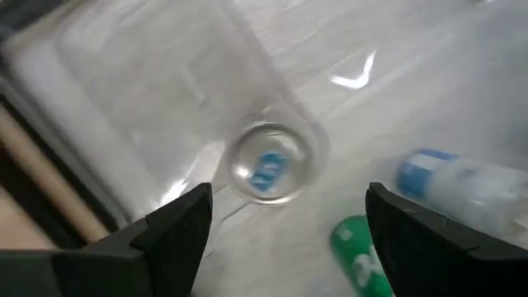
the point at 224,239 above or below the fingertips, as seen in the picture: below
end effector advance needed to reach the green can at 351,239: 0.14 metres
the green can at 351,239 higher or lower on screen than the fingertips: lower
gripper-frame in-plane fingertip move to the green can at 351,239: right 0.08 metres, then down 0.13 metres
